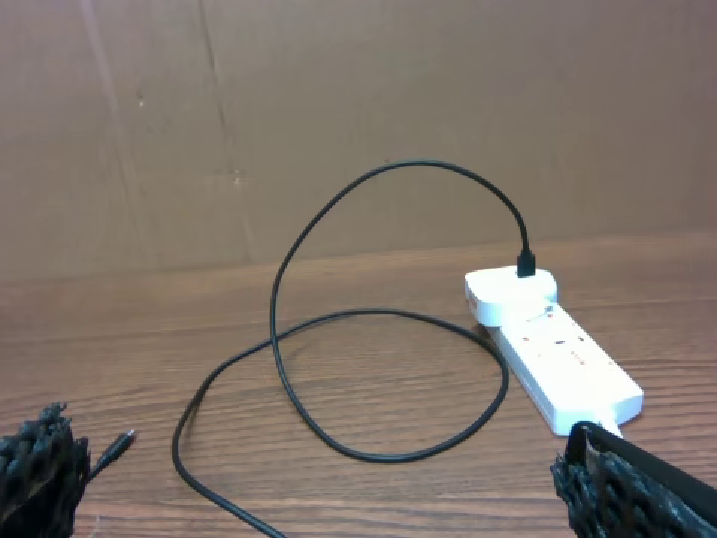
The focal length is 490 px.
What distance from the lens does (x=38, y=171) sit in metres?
0.61

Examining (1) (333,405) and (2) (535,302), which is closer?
(1) (333,405)

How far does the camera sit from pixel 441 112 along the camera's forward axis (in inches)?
22.30

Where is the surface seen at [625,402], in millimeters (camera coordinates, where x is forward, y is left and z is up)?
(324, -173, -87)

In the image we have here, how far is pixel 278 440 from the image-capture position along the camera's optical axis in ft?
1.15

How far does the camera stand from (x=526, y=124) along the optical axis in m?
0.57

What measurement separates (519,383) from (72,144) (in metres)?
0.59

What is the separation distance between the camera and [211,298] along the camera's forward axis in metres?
0.56

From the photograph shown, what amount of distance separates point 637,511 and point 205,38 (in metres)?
0.59

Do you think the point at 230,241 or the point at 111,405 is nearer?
the point at 111,405

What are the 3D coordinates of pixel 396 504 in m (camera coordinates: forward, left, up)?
(0.294, -0.023, -0.142)

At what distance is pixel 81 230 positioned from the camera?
0.64 meters

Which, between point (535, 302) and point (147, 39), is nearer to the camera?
point (535, 302)

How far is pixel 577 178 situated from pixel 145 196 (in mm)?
542

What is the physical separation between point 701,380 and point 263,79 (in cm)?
50.7

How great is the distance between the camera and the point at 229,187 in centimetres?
61.1

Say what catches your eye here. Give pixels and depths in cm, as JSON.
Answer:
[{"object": "cardboard wall", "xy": [303, 121], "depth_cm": 57.5}, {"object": "socket", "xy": [559, 351], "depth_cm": 37.0}]

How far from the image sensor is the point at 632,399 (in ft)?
1.06
